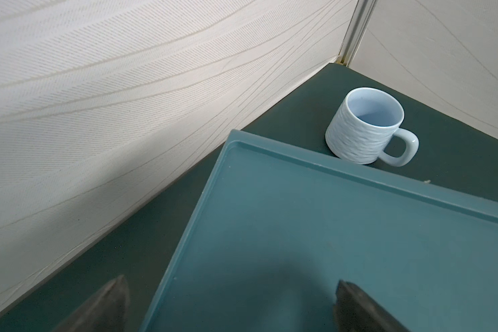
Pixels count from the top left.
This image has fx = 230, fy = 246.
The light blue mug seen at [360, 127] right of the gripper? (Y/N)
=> Y
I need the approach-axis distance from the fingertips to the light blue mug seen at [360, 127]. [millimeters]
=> 268
